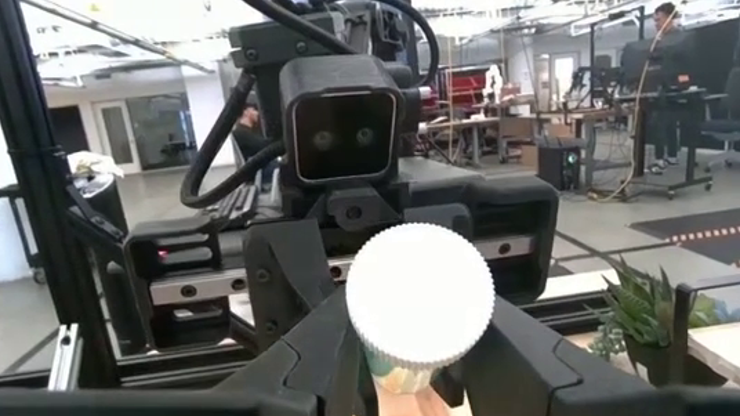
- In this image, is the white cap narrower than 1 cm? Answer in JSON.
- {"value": false}
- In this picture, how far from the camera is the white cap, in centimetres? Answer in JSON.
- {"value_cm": 8.4}
